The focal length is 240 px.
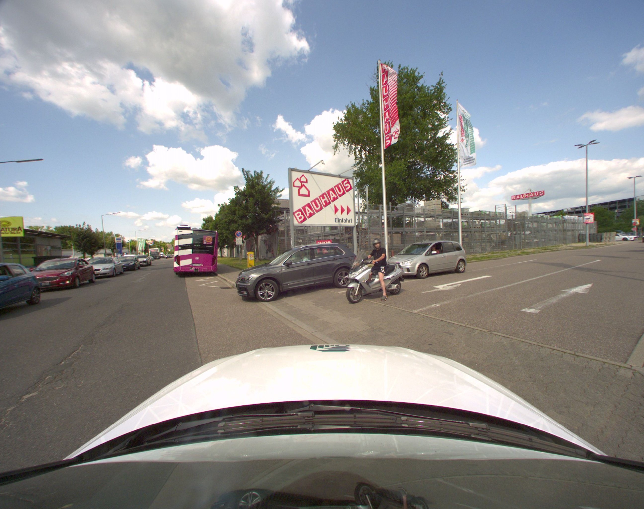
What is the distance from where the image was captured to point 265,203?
25.0 metres

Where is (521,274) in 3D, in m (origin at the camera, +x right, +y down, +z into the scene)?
(7.84, 0.83, 9.68)

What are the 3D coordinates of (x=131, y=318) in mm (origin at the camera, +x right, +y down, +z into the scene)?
(-4658, 1528, 5751)

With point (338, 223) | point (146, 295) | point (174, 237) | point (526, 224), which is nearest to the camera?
point (146, 295)

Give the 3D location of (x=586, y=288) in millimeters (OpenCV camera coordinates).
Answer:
(6952, 945, 6451)

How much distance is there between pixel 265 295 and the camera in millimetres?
7583

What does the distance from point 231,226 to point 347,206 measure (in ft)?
51.3

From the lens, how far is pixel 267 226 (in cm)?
2617

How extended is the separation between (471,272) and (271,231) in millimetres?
21182

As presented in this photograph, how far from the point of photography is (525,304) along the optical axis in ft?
17.3

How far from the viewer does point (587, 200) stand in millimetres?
29190

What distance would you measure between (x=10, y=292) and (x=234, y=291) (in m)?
5.98

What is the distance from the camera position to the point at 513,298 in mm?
5797

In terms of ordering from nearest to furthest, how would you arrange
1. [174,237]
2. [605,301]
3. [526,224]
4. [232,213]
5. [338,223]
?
[605,301] → [338,223] → [174,237] → [232,213] → [526,224]

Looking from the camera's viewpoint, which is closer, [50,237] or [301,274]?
[301,274]

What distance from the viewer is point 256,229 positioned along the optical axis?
2932 centimetres

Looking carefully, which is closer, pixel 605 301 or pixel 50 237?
pixel 605 301

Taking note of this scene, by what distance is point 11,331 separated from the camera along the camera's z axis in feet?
16.2

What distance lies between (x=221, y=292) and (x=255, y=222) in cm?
2002

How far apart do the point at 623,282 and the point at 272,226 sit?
26444 mm

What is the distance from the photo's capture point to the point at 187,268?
15.3m

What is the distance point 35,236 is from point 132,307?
4023 centimetres

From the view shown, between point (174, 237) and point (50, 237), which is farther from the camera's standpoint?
point (50, 237)
